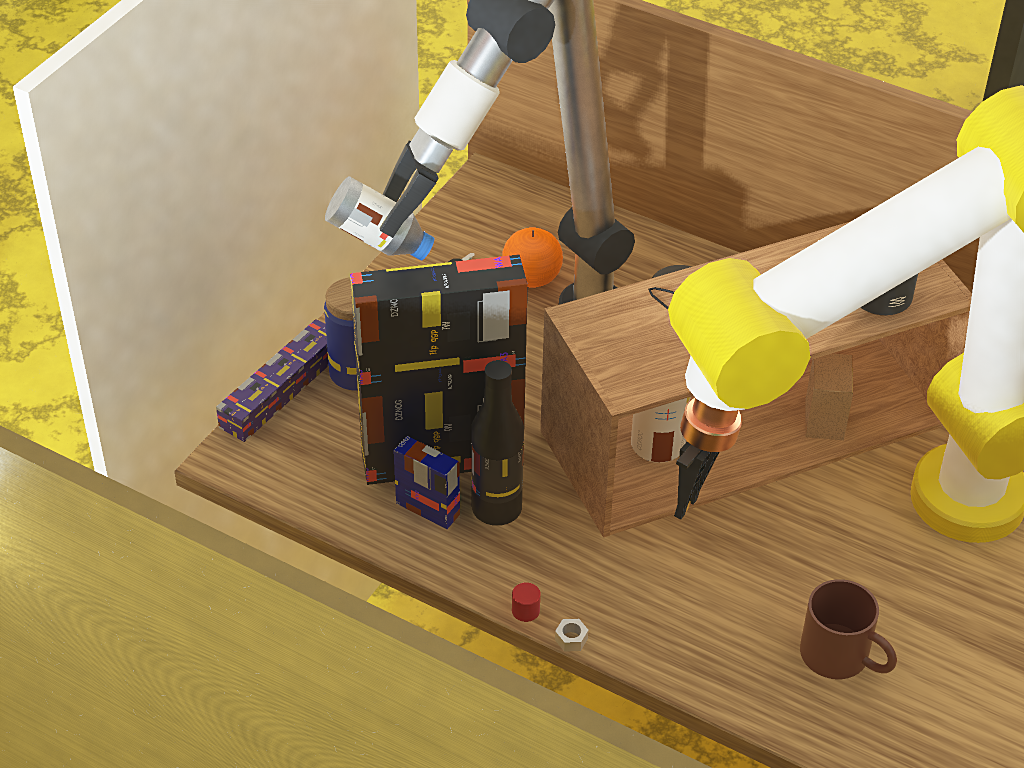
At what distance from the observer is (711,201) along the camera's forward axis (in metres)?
2.599

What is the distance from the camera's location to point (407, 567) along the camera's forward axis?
224.5 centimetres

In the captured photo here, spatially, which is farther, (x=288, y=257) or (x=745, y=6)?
(x=745, y=6)

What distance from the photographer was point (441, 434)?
7.516 feet

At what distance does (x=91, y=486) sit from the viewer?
1.676m

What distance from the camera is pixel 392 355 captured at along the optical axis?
2.183 m

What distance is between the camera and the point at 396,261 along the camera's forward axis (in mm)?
2611

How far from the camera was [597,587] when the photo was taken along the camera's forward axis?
222.7 centimetres

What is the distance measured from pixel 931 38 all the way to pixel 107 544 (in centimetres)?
322.3

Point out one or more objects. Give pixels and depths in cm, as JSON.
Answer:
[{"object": "nut", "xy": [574, 628], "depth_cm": 217.7}]

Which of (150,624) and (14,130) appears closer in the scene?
(150,624)

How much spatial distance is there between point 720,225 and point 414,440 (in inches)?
23.82

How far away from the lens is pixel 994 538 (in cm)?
227.5

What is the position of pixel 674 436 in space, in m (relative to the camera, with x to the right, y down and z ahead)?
(0.194, 0.063, 2.318)

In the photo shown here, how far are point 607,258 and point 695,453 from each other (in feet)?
1.524

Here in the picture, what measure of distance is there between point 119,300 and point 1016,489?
108.2 cm

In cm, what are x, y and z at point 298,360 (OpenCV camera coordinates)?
(-26.6, -2.9, 242.3)

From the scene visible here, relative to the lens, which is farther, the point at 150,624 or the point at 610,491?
the point at 610,491
